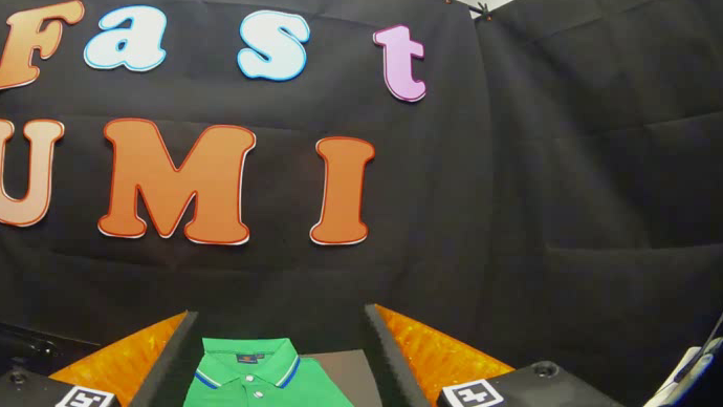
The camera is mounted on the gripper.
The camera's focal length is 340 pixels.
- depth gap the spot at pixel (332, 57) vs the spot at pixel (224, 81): 15.2 centimetres.
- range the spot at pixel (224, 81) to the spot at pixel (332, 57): 35.3 centimetres.
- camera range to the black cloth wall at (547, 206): 106.6 centimetres.
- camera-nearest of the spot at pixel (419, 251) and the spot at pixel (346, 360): The spot at pixel (346, 360).
